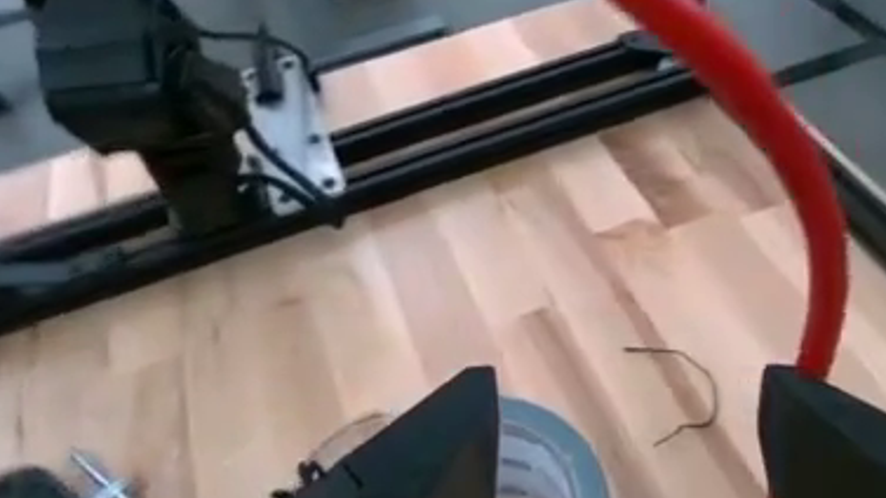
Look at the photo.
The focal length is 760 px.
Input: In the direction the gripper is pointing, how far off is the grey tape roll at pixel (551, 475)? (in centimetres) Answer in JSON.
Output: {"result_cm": 18.1}
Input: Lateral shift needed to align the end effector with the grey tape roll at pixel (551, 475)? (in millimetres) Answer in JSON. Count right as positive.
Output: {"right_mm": -14}
